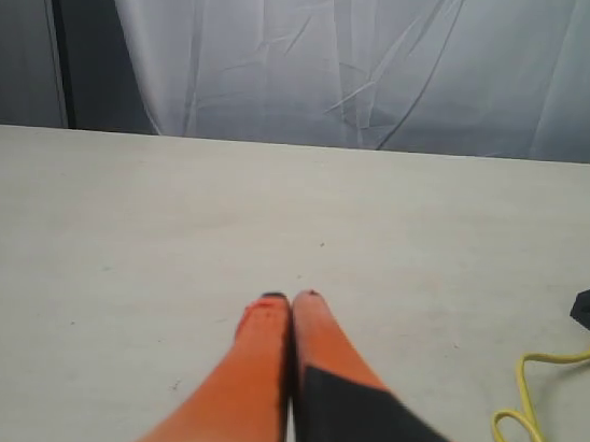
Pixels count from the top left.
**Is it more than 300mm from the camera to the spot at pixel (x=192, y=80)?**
Yes.

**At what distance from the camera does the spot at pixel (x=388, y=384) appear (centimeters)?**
Roughly 38.4cm.

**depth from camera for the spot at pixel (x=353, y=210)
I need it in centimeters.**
Roughly 58.3cm.

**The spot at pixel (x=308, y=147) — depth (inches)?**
Roughly 28.0in.

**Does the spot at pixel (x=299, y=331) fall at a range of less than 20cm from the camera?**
Yes.

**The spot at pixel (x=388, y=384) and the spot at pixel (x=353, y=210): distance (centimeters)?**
Roughly 23.5cm.

